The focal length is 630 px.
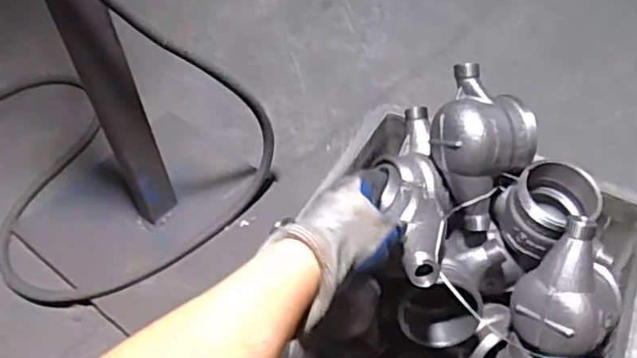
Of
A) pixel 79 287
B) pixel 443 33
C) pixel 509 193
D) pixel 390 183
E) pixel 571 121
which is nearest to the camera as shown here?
pixel 390 183

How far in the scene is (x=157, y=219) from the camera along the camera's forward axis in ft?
3.01

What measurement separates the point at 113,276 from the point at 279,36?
0.53 meters

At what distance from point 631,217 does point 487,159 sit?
0.596ft

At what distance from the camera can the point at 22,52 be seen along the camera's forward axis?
3.696 feet

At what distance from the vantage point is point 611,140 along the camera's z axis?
38.52 inches

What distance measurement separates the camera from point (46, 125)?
104.8 cm

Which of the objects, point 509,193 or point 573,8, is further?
point 573,8

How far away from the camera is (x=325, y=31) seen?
1.16 metres

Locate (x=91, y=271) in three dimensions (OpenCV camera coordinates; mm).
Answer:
(-314, 128, 882)

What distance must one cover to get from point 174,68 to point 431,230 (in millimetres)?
676

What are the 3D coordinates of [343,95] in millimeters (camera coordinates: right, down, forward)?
(43, -146, 1077)

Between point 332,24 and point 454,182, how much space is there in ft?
2.12

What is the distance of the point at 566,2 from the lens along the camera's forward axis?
117.9cm

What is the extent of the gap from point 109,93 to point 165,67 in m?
0.36

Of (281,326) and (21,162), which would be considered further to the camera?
(21,162)

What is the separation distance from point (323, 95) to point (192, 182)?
28.1 cm

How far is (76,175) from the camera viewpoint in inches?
39.03

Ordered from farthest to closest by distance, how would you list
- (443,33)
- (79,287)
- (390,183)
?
(443,33) > (79,287) > (390,183)

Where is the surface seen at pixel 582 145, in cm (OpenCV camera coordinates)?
(41.7, -5.3, 97.4)

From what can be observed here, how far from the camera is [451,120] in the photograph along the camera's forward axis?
580 mm

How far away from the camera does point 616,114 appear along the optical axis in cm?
101.4
